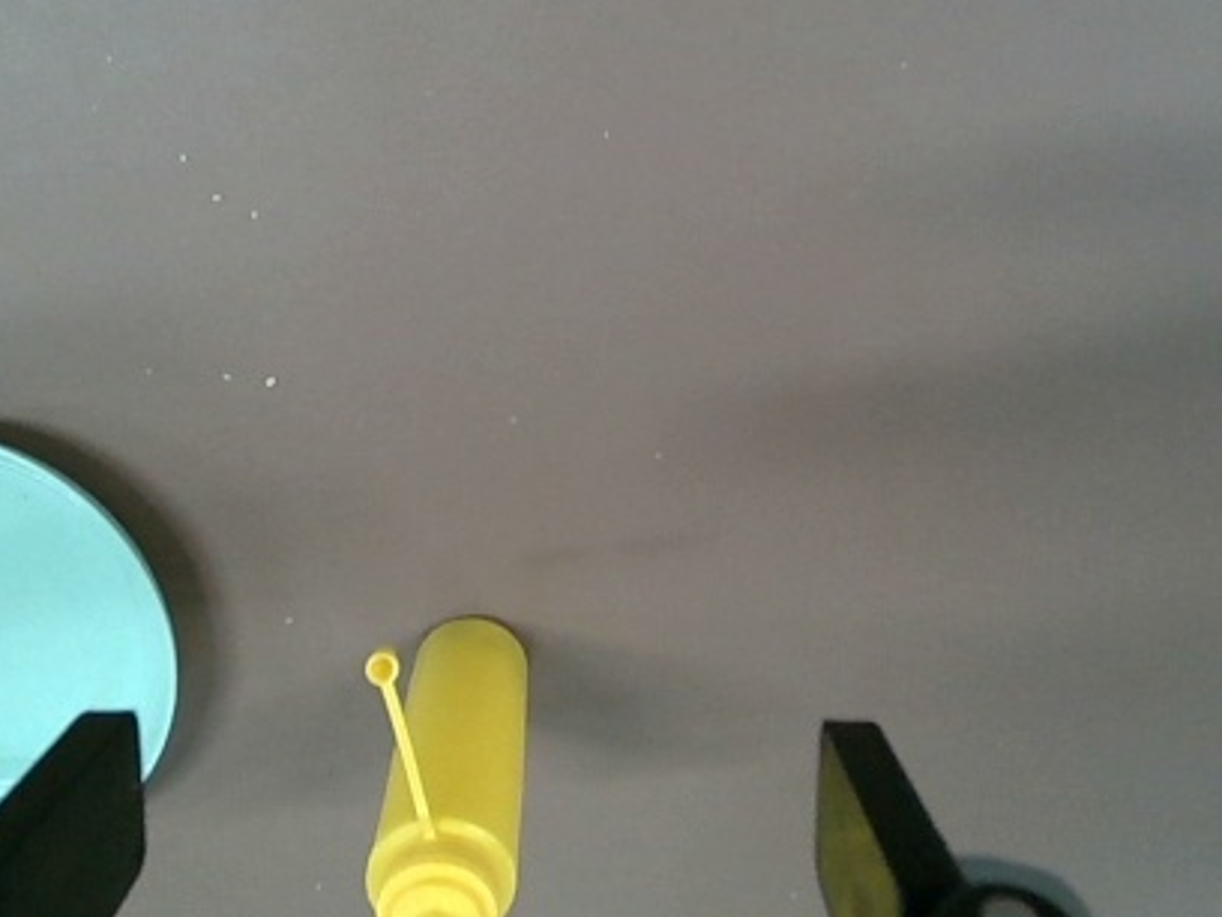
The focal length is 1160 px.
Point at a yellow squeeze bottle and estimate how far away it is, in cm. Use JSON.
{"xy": [444, 867], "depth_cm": 35.3}
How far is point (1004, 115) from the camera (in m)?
0.434
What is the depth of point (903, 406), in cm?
46.0
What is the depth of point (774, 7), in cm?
42.9
